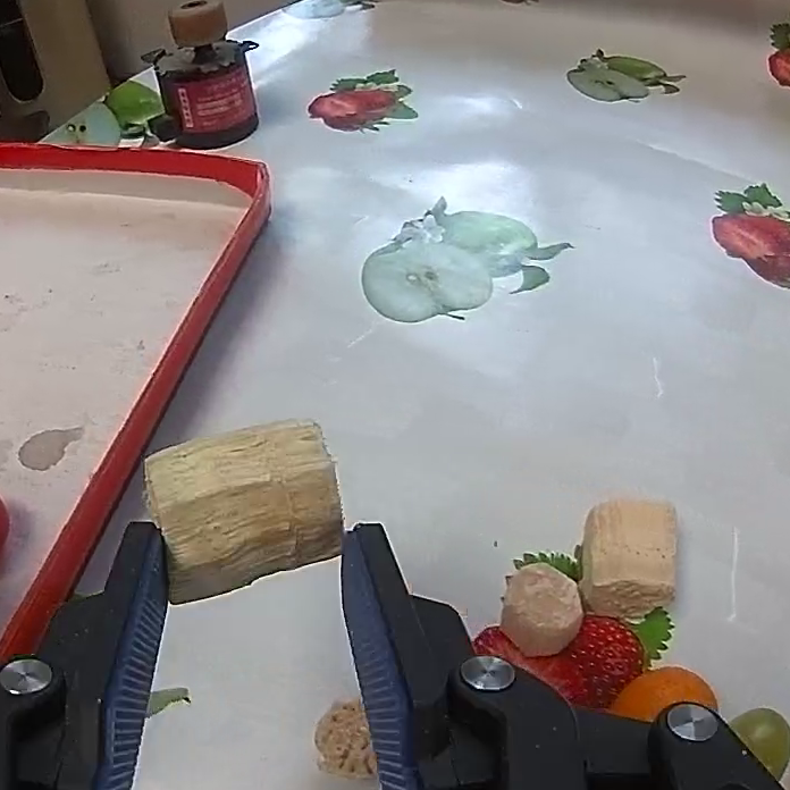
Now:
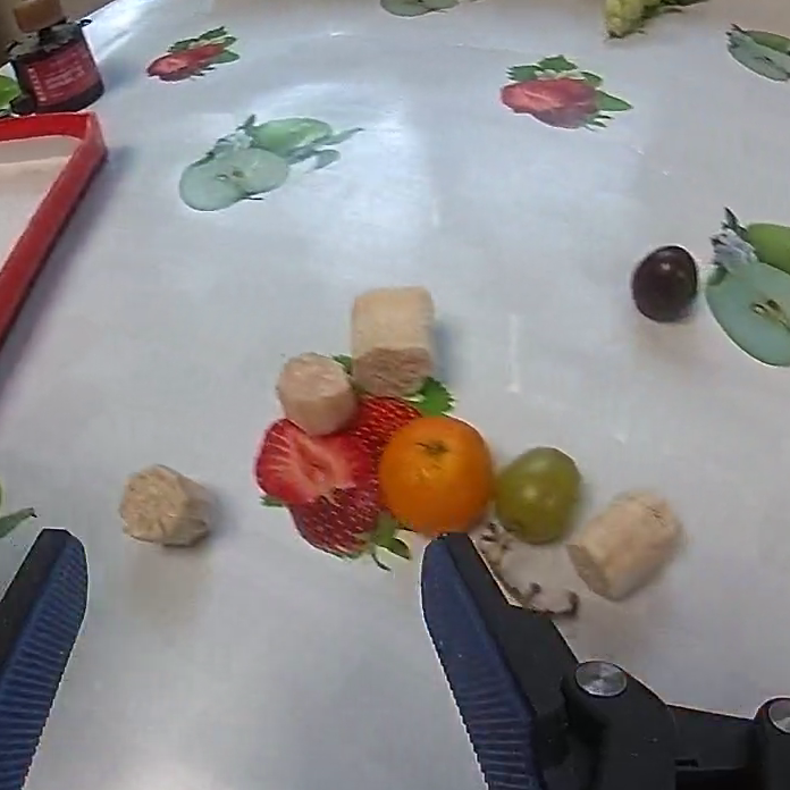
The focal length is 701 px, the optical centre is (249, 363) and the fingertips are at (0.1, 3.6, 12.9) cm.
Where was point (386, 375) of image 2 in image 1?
[621, 602]
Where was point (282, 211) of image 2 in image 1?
[486, 341]
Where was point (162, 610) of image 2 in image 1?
out of view
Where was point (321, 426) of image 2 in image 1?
[543, 648]
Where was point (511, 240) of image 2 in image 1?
[729, 426]
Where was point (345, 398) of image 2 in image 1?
[575, 625]
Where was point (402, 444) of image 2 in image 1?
[636, 693]
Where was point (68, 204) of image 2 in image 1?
[230, 277]
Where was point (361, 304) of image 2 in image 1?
[605, 515]
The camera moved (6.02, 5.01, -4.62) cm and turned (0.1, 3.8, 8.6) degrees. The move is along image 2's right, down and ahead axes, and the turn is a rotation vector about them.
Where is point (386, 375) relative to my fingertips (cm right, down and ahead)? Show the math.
In image 1: (621, 602)
Lens distortion: too large to triangulate
Estimated depth: about 23.0 cm
Right of the camera = (x - centre x) * depth / focal length = (386 - 249) * 23.0 / 701 = 4.5 cm
Down from the camera = (y - centre y) * depth / focal length = (375 - 363) * 23.0 / 701 = 0.4 cm
From the fingertips = (right, down, depth) - fingertips = (4.5, 0.4, 23.0) - (0.1, 3.6, 12.9) = (4.4, -3.2, 10.1) cm
Would the fingertips close on that exact spot? no
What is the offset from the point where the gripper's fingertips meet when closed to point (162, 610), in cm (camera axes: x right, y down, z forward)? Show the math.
In image 1: out of view, so can't triangulate
Estimated depth: about 20.6 cm
Right of the camera: about -2.7 cm
Down from the camera: about 7.6 cm
From the fingertips = (right, down, depth) - fingertips = (-2.7, 7.6, 20.6) - (0.1, 3.6, 12.9) = (-2.8, 4.0, 7.7) cm
Would the fingertips close on that exact spot? no
